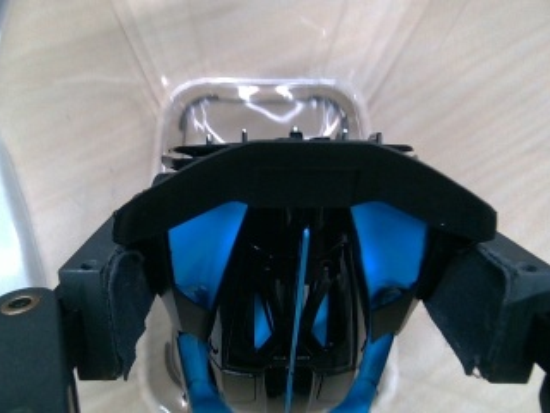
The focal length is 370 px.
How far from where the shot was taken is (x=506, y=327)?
0.232 ft

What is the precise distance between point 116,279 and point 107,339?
0.011m

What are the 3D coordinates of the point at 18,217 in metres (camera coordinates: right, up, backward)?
(-0.147, -0.006, -0.204)

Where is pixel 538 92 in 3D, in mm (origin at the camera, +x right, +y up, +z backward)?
(171, 74, -251)

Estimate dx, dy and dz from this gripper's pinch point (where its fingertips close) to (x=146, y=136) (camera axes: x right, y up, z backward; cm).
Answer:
(-8.2, 5.0, -11.1)

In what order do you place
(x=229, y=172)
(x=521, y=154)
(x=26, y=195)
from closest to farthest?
(x=229, y=172) → (x=26, y=195) → (x=521, y=154)

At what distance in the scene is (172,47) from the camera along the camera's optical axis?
0.247 m

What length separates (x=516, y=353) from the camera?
0.072m

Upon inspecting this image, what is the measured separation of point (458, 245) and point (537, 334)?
21 mm

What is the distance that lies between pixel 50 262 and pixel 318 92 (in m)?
0.189

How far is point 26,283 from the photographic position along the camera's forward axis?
0.191 meters

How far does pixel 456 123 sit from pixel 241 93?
0.137 meters

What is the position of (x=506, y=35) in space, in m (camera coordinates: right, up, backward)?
(0.159, 0.118, -0.265)

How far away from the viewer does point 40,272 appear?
0.196m

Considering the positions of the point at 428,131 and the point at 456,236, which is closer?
the point at 456,236

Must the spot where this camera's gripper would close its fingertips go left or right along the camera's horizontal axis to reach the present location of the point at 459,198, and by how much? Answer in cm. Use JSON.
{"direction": "right", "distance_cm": 3.1}

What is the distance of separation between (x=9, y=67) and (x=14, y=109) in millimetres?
33

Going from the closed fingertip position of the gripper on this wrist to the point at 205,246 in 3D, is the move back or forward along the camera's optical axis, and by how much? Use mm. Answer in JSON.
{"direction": "back", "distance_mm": 35}

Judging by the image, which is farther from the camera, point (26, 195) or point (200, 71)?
point (200, 71)

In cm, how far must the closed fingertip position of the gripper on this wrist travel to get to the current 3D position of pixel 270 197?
4.5

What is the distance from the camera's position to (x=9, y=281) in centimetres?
19.0

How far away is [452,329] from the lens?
0.084 metres

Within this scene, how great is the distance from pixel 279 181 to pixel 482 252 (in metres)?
0.043

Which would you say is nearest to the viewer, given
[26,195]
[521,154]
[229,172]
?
[229,172]

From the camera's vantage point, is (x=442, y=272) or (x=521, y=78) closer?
(x=442, y=272)

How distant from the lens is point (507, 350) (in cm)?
7.2

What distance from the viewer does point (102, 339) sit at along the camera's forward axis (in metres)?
0.067
